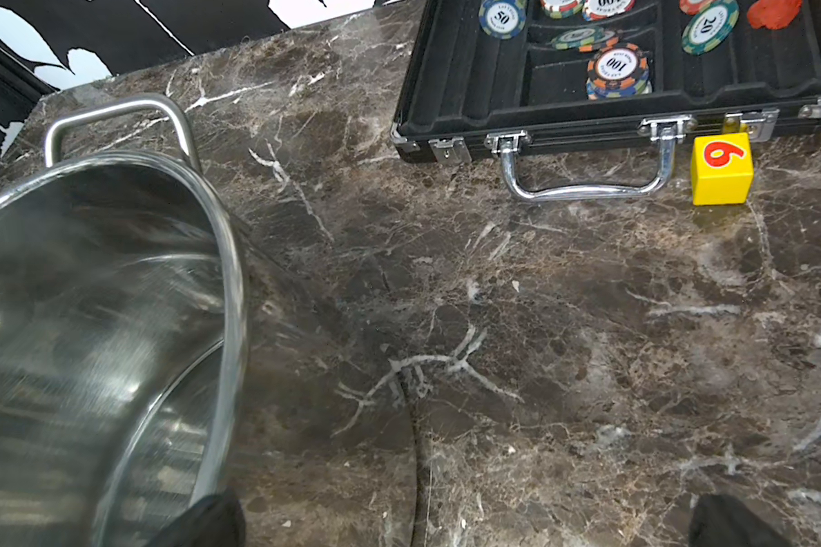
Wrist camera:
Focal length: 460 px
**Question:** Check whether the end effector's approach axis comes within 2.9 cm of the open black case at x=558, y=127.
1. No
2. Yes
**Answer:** 1.

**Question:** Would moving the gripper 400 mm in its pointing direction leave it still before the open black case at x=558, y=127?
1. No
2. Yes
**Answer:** 1.

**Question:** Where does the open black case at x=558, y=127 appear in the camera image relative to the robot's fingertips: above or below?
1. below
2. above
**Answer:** 2.

